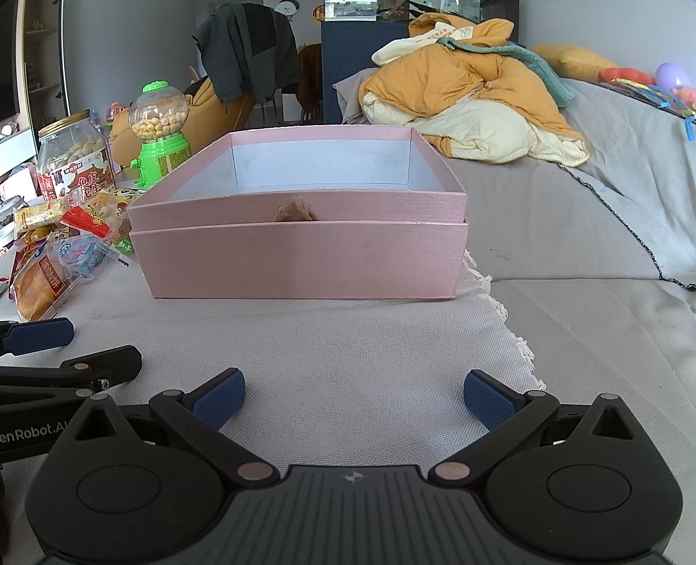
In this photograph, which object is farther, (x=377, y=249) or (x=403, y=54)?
(x=403, y=54)

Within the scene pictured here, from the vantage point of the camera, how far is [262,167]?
35.2cm

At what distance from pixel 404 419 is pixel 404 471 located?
0.088 m

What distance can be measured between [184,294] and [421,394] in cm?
15.9

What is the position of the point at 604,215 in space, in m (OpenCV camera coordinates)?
(0.507, -0.139, 0.512)

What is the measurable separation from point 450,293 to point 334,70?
1.510 meters

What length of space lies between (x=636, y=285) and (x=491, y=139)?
44.8 cm

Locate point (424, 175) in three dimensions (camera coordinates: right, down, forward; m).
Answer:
(0.066, -0.093, 0.273)

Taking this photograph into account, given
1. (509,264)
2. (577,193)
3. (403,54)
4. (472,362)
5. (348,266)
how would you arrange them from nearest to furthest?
(472,362) → (348,266) → (509,264) → (577,193) → (403,54)

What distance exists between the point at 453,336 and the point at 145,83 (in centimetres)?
405.9

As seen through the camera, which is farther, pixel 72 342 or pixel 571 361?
pixel 571 361

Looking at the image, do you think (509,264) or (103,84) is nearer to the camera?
(509,264)

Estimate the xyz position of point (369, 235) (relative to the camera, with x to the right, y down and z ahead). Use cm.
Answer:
(1.2, -2.5, 17.6)

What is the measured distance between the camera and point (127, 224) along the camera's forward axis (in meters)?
0.258

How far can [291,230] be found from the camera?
0.175m

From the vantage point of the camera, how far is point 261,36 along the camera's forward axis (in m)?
1.120

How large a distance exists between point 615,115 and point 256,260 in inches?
38.25

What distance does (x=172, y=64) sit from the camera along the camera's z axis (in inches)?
119.56

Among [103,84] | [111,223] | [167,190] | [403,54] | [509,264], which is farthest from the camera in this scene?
[103,84]

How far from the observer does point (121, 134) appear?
1.248 meters

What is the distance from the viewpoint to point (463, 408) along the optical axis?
142mm

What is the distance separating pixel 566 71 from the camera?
2.385ft

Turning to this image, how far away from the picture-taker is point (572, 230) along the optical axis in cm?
46.8
